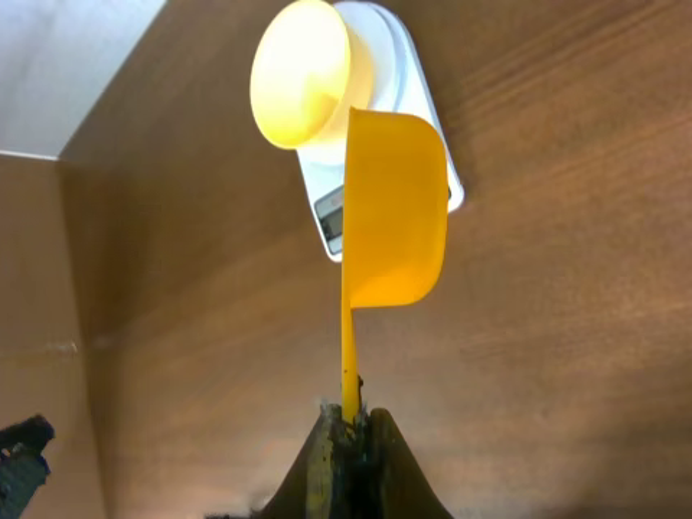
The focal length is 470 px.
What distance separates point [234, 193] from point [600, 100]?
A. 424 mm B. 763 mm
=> A.
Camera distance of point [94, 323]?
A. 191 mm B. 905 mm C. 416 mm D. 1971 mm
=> B.
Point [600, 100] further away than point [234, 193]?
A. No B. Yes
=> A.
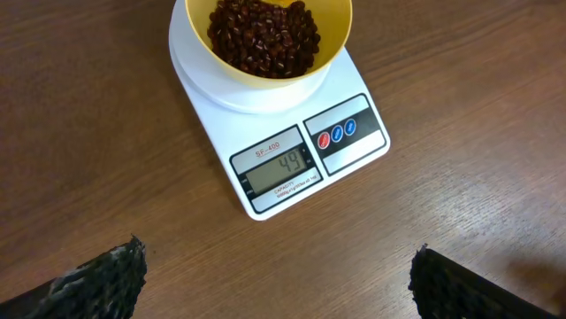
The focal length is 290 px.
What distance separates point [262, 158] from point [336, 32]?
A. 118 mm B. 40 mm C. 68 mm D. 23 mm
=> A.
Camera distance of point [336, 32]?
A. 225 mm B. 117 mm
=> A.
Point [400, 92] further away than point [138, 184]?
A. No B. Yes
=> B.
